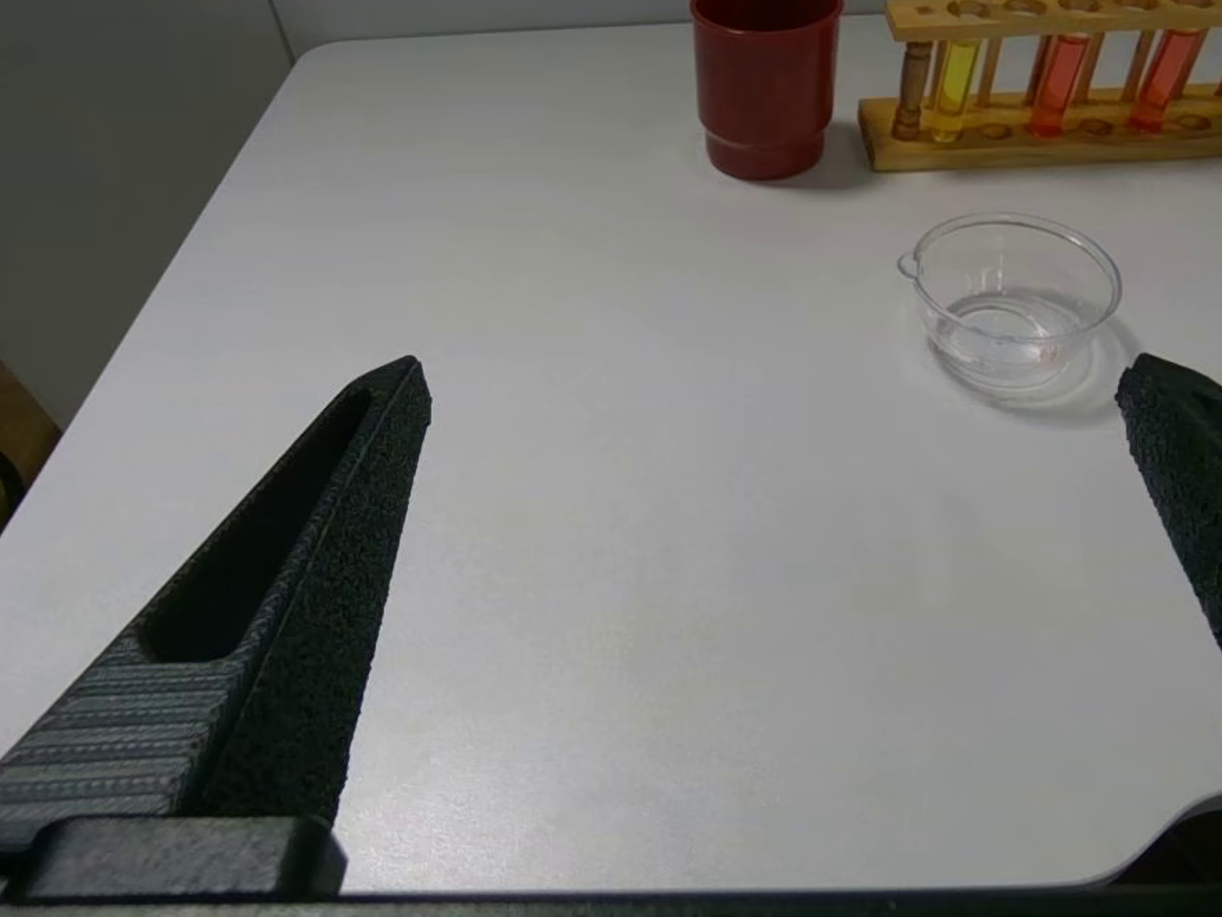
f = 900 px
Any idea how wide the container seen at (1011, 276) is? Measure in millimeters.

It's about 87 mm across.

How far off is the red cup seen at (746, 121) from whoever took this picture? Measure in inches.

19.2 in or so.

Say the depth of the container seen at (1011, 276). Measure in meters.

Approximately 0.439 m.

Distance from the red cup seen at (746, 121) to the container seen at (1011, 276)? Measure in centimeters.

It's about 16.5 cm.

